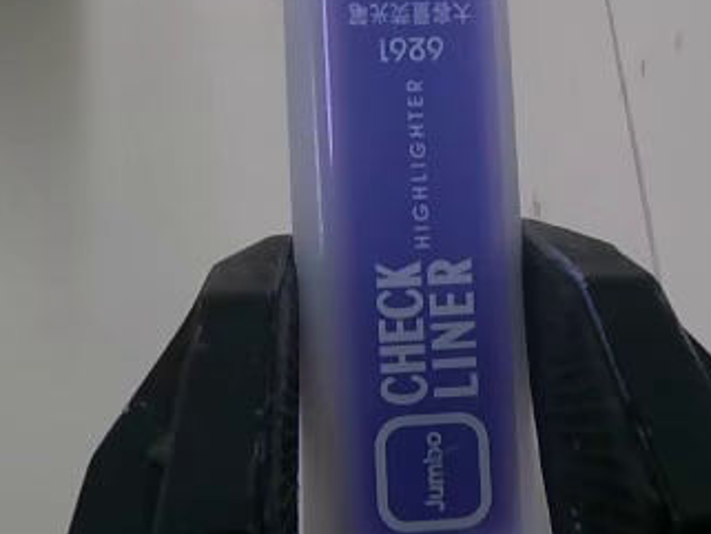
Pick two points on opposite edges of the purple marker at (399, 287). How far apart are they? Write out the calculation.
Real span ≈ 2.2 cm
Edges: (301, 292), (519, 281)
Apparent span = √((519 - 301)² + (292 - 281)²) = 218 px
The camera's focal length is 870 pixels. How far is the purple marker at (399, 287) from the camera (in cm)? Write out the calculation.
Distance = focal length · real span / apparent span = 870 · 2.2 / 218 = 8.8 cm
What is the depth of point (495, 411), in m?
0.09
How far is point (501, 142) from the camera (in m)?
0.09
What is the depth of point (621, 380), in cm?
6.6
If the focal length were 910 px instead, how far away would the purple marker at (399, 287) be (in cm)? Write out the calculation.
Distance = focal length · real span / apparent span = 910 · 2.2 / 218 = 9.2 cm
